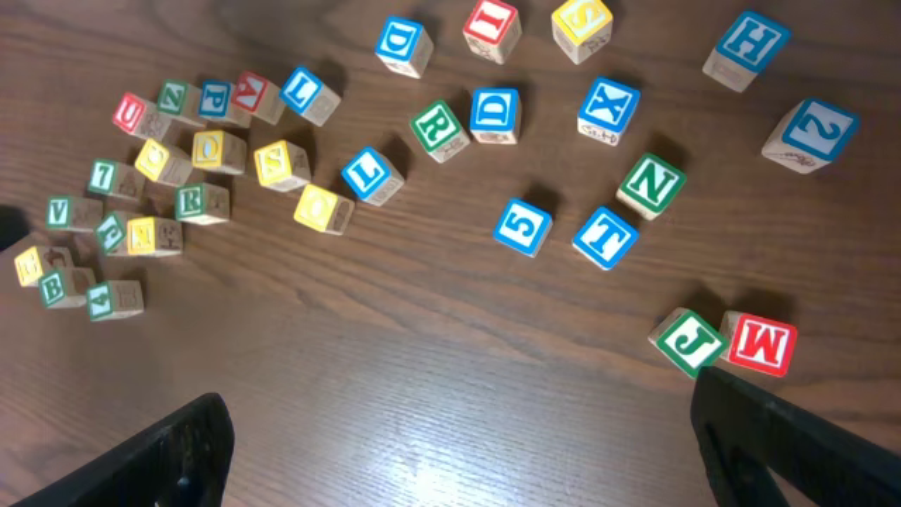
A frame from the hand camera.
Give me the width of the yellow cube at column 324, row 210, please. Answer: Close to 4.1 centimetres.
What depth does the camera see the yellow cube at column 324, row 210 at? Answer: I'd say 34.6 centimetres.
